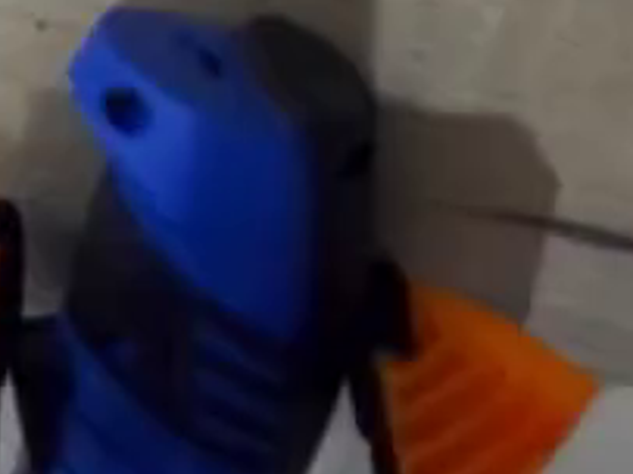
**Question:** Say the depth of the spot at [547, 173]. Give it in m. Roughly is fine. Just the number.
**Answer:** 0.19

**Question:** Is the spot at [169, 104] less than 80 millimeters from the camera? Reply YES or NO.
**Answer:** NO

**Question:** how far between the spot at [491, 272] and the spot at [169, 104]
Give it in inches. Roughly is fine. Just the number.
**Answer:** 3

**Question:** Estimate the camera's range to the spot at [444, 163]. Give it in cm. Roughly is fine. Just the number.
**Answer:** 19

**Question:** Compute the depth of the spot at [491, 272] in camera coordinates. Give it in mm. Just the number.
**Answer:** 206

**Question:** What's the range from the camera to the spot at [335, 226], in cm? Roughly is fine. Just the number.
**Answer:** 17

